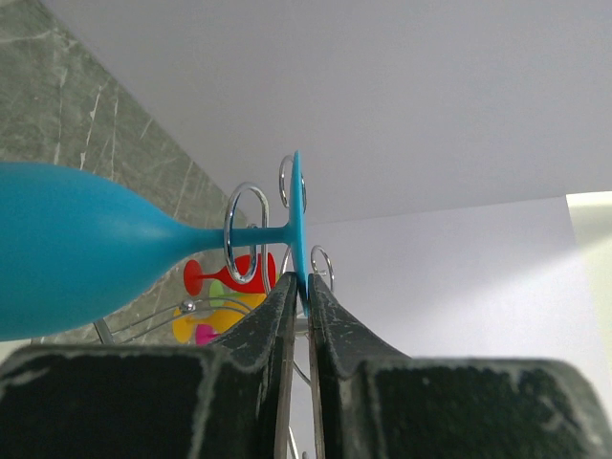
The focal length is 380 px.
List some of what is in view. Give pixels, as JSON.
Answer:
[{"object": "glass", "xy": [85, 253]}]

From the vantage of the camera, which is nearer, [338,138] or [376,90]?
[376,90]

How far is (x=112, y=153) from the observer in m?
0.57

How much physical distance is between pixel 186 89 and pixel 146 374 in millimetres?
668

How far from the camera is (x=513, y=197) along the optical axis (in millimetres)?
954

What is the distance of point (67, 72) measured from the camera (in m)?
0.51

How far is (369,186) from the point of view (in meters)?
0.92

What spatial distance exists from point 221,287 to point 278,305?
0.70m

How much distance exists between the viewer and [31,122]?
0.44 meters

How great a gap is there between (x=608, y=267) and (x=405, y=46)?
799 millimetres

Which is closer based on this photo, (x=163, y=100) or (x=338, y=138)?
(x=163, y=100)

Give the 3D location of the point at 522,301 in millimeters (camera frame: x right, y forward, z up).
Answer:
(536, 912, -172)

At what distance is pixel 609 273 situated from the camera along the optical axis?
2.988ft

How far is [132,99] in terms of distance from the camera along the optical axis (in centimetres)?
63.8

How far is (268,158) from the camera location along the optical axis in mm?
815

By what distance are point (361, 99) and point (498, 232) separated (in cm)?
57.4

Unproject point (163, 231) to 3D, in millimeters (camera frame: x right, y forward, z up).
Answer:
(-61, 160, 0)
